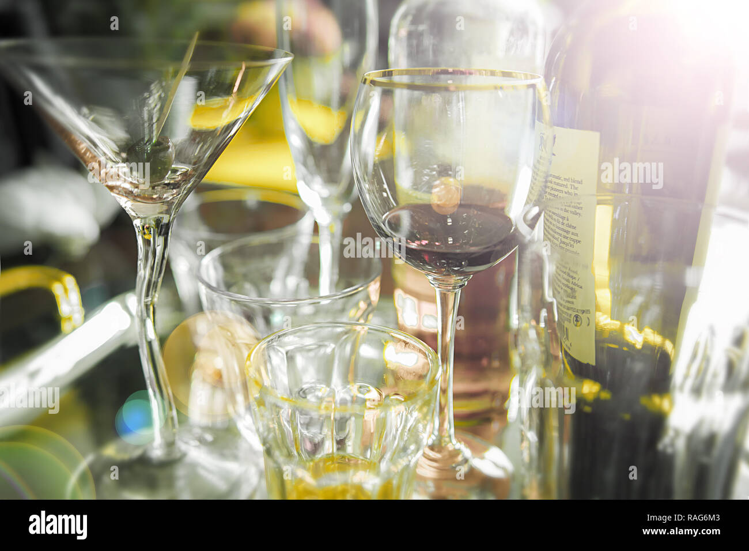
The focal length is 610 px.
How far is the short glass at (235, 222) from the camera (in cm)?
50.9
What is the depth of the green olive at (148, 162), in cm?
29.5
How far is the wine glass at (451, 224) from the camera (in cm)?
28.1
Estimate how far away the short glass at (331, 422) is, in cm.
27.5
